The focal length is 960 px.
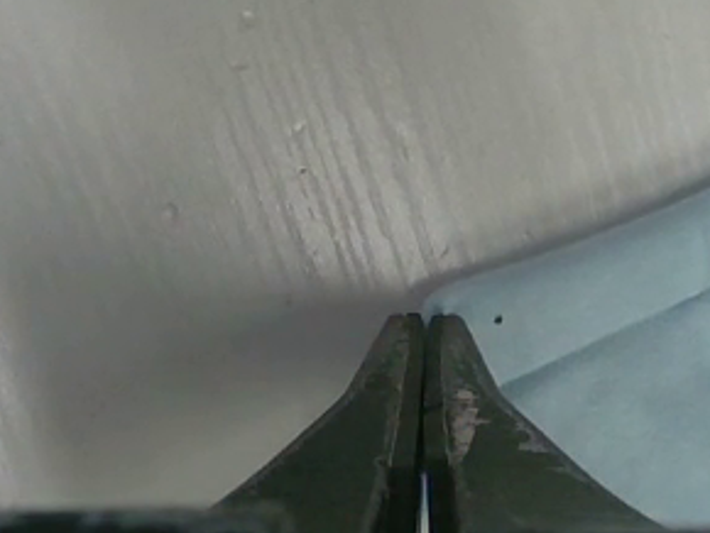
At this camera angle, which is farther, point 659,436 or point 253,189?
point 659,436

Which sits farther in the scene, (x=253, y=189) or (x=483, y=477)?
(x=253, y=189)

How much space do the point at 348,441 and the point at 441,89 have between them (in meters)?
0.071

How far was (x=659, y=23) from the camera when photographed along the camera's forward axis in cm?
15.8

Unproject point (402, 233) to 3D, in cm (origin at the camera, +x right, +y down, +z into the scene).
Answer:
(0.8, -0.5, 15.0)

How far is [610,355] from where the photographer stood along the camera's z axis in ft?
0.538

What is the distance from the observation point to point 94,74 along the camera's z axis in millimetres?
133

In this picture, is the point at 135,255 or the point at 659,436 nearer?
the point at 135,255

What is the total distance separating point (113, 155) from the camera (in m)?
0.136

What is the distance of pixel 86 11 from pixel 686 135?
10.0 cm

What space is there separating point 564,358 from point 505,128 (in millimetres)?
41

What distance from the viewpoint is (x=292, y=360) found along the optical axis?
0.484 ft

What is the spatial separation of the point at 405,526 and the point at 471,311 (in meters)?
0.083

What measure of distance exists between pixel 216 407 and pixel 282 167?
3.7 cm

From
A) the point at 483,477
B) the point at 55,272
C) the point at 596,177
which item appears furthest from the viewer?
the point at 596,177

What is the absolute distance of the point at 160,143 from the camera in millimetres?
137

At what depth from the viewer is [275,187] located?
14.3cm

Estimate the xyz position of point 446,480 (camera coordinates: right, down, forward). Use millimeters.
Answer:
(8, 19, 86)

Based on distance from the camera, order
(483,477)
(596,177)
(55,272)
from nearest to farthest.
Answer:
(483,477) → (55,272) → (596,177)

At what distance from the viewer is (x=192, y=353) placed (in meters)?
0.143

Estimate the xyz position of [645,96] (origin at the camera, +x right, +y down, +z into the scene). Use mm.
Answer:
(50, -29, 159)

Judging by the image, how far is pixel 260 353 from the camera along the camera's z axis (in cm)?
14.6
